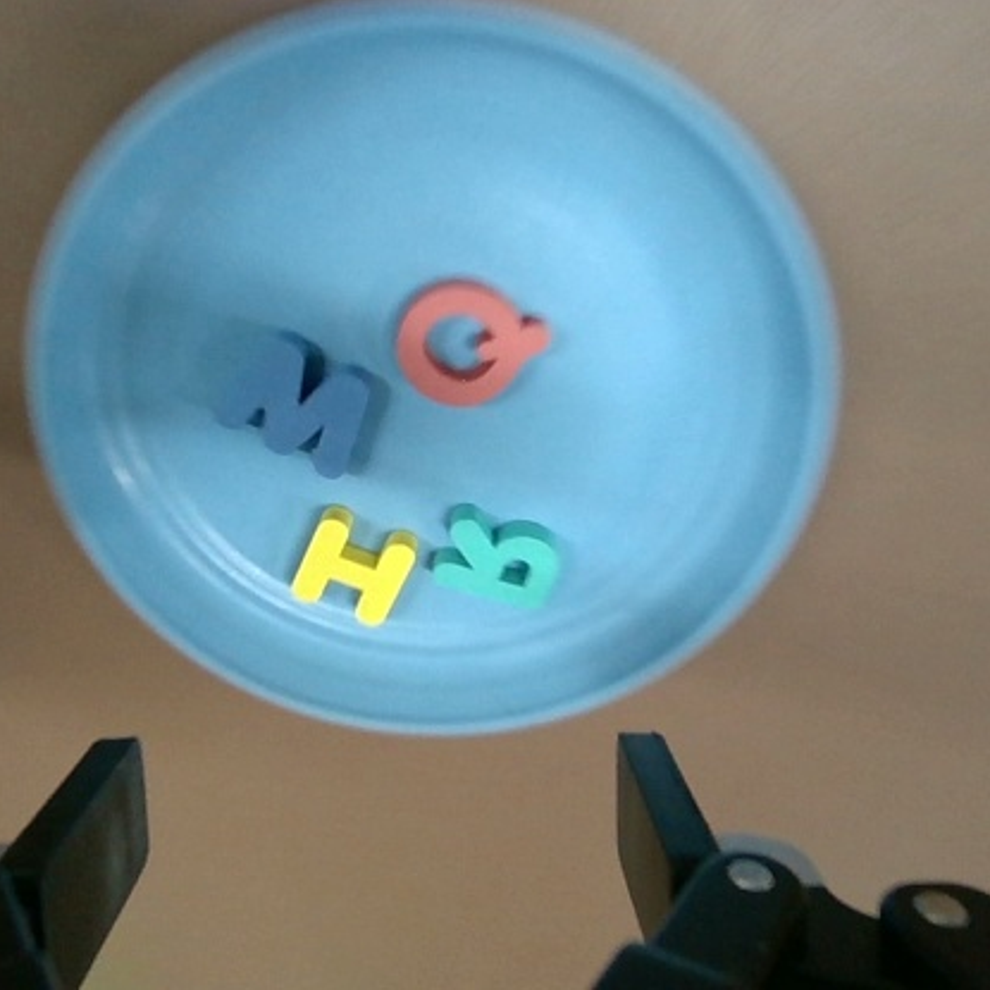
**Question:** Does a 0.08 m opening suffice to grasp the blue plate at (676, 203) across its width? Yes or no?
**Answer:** no

